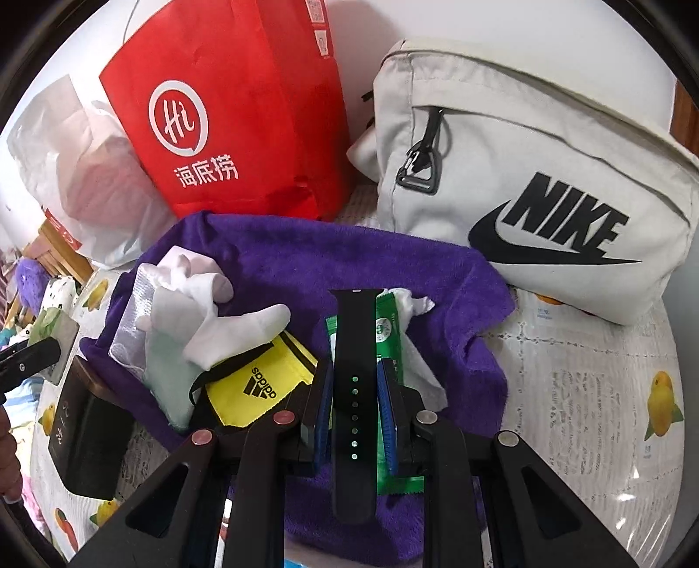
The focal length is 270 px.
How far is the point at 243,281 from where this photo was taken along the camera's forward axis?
0.784 feet

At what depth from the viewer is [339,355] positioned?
128mm

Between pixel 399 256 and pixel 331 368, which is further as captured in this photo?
pixel 399 256

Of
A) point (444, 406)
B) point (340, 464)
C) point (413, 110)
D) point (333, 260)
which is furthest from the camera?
point (333, 260)

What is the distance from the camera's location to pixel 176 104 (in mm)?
149

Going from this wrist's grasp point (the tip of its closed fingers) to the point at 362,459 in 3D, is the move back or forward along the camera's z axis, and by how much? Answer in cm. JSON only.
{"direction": "back", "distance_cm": 2.8}

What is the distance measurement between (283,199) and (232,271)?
0.286 ft

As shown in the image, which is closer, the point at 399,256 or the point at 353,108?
the point at 399,256

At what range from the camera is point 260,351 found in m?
0.176

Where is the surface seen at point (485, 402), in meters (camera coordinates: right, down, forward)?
(0.070, 0.057, 0.125)

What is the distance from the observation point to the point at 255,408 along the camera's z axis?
5.94 inches

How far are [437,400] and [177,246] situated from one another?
288 millimetres

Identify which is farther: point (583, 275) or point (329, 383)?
point (583, 275)

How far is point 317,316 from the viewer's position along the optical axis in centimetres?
20.6

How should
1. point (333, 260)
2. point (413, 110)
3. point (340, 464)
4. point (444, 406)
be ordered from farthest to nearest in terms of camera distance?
point (333, 260), point (413, 110), point (444, 406), point (340, 464)

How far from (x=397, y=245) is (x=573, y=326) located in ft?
0.547

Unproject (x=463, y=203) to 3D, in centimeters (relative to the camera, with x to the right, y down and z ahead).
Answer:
(7.3, -6.3, 16.3)

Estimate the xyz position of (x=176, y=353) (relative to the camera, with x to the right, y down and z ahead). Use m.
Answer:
(-0.134, 0.042, 0.166)

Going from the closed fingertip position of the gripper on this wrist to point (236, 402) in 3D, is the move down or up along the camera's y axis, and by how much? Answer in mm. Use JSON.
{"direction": "down", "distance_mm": 31}

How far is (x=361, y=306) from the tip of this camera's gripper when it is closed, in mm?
36

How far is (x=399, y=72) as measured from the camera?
150mm

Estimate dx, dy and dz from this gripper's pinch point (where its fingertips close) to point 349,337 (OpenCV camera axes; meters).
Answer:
(-0.004, -0.016, 0.005)

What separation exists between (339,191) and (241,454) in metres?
0.257

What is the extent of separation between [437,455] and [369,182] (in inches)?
12.06

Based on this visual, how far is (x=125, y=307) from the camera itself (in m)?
0.214

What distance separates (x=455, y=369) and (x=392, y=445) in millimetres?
80

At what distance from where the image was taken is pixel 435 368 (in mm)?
157
